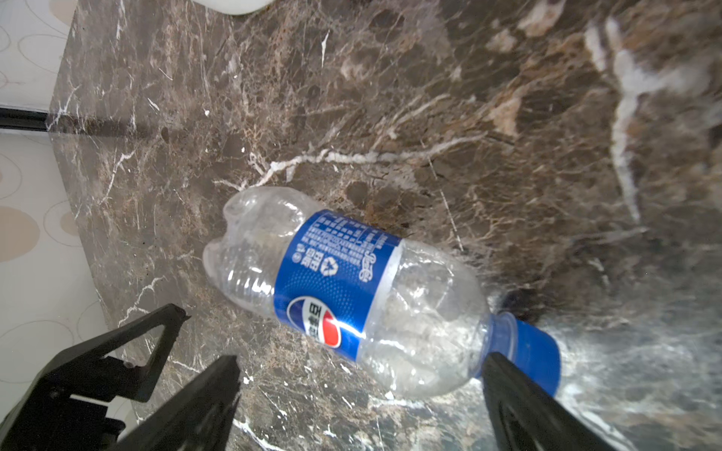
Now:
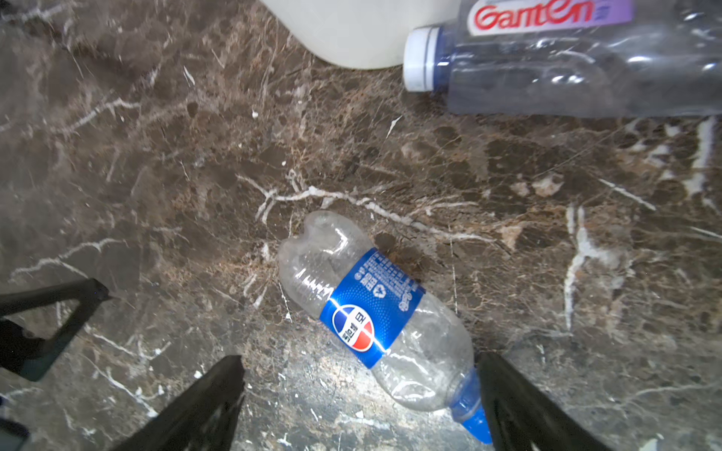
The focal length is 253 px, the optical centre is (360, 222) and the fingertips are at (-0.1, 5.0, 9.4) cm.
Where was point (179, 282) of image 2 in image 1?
[208, 300]
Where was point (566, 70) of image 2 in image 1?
out of view
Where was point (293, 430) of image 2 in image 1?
[333, 420]
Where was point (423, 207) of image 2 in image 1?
[385, 131]
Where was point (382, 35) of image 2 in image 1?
out of view
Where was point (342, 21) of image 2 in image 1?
out of view
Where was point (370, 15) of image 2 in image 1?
out of view
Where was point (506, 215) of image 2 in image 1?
[491, 91]
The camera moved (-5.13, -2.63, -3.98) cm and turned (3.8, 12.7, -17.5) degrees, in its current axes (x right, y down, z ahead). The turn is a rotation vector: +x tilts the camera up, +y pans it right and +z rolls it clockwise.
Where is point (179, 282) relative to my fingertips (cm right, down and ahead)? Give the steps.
Match in image 1: (208, 300)
Lens distortion: small
With the camera's turn undone = (208, 300) rotated by (-3.8, -12.7, 17.5) degrees = (90, 266)
Disparity in x = 90 - 179 = -89 px
Pixels from centre = 90 - 360 = -270 px
Depth = (focal length * move right - pixels from centre * move ahead) / disparity = (253 * (-5.13) - (-270) * (-3.98)) / (-89) = (-1297.89 - 1074.6) / (-89) = -2372.49 / (-89) = 26.7 cm
Right of the camera: about -19.2 cm
Down from the camera: about 5.9 cm
From the fingertips = (right, down, depth) - fingertips = (-19.2, 5.9, 26.7) - (-0.1, 5.0, 9.4) = (-19.1, 0.9, 17.3) cm
Would closing now pinch that exact spot? no
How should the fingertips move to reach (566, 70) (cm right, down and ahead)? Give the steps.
Match in image 1: out of view, so can't triangulate
Estimated depth: about 11.8 cm
Right of the camera: about 9.7 cm
Down from the camera: about -6.7 cm
From the fingertips = (right, down, depth) - fingertips = (9.7, -6.7, 11.8) - (-0.1, 5.0, 9.4) = (9.8, -11.7, 2.4) cm
Would closing now pinch that exact spot? no
